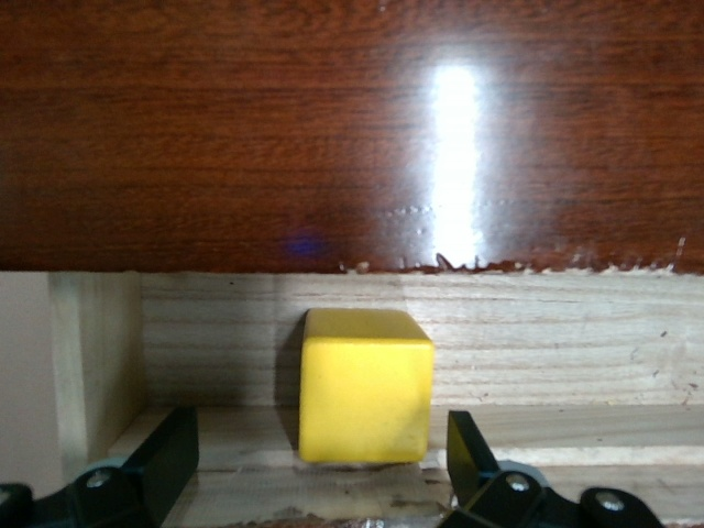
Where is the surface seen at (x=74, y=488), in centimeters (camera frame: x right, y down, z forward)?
(-6.7, 5.4, 10.1)

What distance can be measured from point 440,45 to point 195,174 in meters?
0.071

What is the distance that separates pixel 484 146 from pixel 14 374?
0.768ft

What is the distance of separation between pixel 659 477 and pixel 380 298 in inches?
5.47

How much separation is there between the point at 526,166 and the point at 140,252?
104 mm

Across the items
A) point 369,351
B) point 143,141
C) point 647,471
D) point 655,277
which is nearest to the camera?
point 143,141

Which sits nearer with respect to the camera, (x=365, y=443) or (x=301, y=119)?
(x=301, y=119)

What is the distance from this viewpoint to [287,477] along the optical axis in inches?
6.40

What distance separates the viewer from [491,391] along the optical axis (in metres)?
0.217

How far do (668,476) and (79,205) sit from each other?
0.237 m

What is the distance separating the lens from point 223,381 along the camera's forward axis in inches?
8.01

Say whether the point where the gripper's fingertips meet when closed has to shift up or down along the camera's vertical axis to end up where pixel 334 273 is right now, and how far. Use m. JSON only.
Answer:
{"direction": "up", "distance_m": 0.058}

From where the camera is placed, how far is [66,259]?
0.357 feet

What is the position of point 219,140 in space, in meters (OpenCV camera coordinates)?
(-0.035, -0.032, 0.108)

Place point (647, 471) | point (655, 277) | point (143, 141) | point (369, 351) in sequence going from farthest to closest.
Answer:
point (655, 277), point (647, 471), point (369, 351), point (143, 141)

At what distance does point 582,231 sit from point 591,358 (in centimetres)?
13.2

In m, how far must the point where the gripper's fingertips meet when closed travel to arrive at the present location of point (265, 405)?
0.054

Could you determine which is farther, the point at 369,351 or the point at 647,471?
the point at 647,471

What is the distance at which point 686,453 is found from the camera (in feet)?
0.614

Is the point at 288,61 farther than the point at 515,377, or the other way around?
the point at 515,377

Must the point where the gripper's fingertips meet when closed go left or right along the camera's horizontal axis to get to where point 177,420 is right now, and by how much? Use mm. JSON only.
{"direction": "left", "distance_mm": 46}

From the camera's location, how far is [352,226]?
0.112 m

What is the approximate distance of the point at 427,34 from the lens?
10.9 cm

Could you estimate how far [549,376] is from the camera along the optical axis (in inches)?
8.61

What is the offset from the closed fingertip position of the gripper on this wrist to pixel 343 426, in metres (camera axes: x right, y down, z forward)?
(0.007, 0.001, -0.004)

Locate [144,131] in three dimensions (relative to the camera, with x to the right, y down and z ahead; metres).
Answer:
(-0.053, -0.034, 0.107)

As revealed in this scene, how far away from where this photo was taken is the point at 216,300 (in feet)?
0.653
